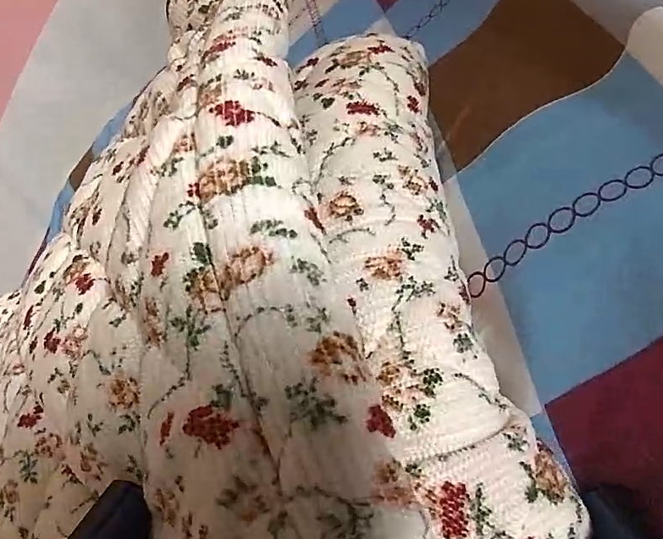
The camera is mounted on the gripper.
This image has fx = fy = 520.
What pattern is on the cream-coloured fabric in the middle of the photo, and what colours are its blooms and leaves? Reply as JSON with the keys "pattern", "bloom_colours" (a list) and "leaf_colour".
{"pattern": "floral", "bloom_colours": ["red", "orange"], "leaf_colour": "green"}
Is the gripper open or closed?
Open
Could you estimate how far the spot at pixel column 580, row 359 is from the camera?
approximately 10.8 centimetres
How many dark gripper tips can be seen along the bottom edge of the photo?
Two dark gripper tips can be seen.
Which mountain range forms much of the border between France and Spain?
The Pyrenees
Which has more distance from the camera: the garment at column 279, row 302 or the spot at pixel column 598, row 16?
the spot at pixel column 598, row 16
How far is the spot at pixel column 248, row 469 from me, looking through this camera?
approximately 7.8 centimetres
